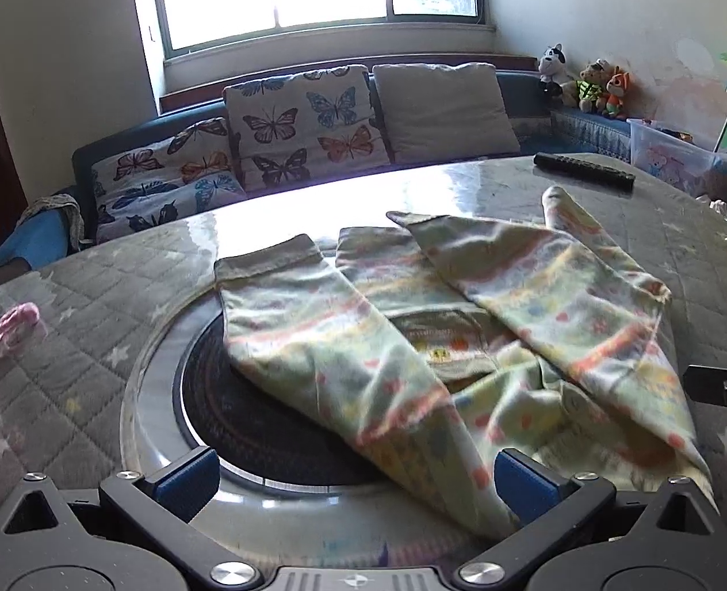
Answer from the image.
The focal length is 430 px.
**Camera distance of the black remote? Reply in plain English.**
Depth: 0.57 meters.

**From this vantage point, how far off is the spot at (404, 133)? Reply in plain English.**
Maybe 1.76 meters.

**What distance separates the spot at (473, 554) from the camera? Reply in plain English.**
The depth is 0.16 meters.

**Locate a dark round hotplate and estimate the distance from the camera (metres).**
(240, 404), 0.26 meters

